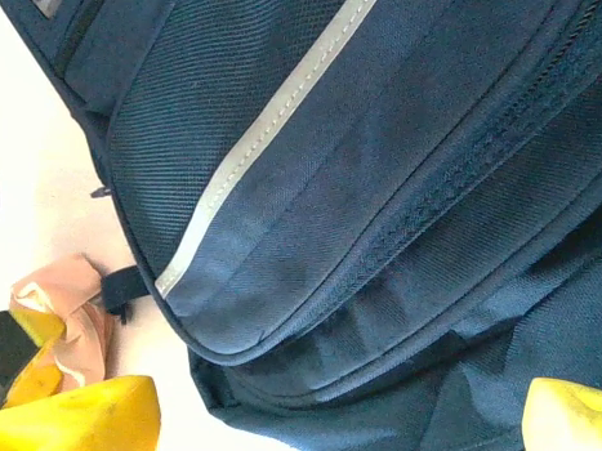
(1) How far from the camera would you say the spot at pixel (x=364, y=398) is? Report lengths in cm. Tell me briefly.
Solution: From the lens, the spot at pixel (x=364, y=398) is about 18.6 cm away.
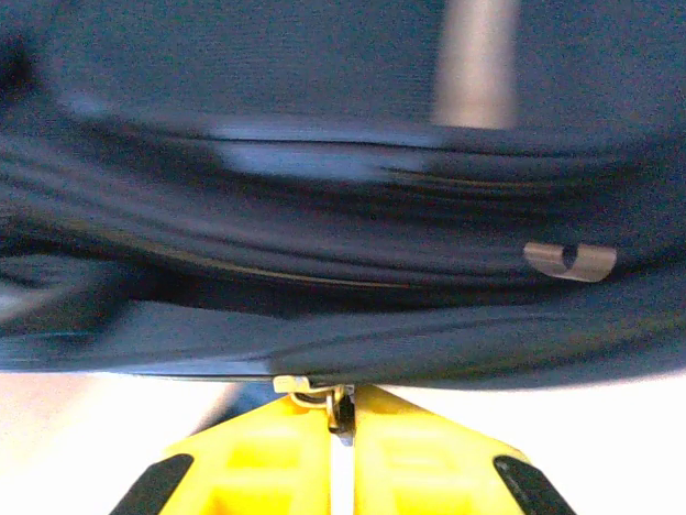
(2) How far from the camera would you say the spot at pixel (x=463, y=473) is? Report lengths in cm. Tell me briefly.
Solution: From the lens, the spot at pixel (x=463, y=473) is about 6.1 cm away.
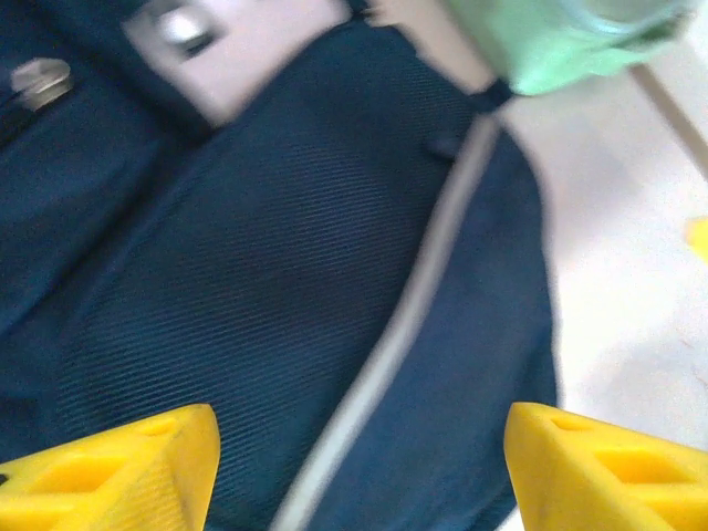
(3) How far from the camera would you say the spot at pixel (x=108, y=485) is? Report lengths in cm. Tell me briefly.
Solution: From the lens, the spot at pixel (x=108, y=485) is about 6.2 cm away.
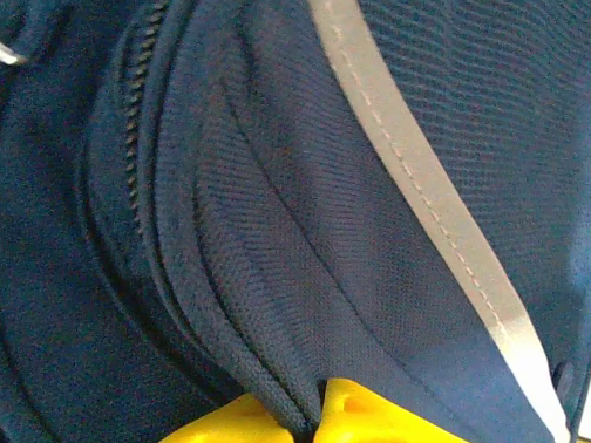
(4) How far from the camera would you say the spot at pixel (x=49, y=292) is? Report lengths in cm. Tell me briefly.
Solution: From the lens, the spot at pixel (x=49, y=292) is about 9.5 cm away.
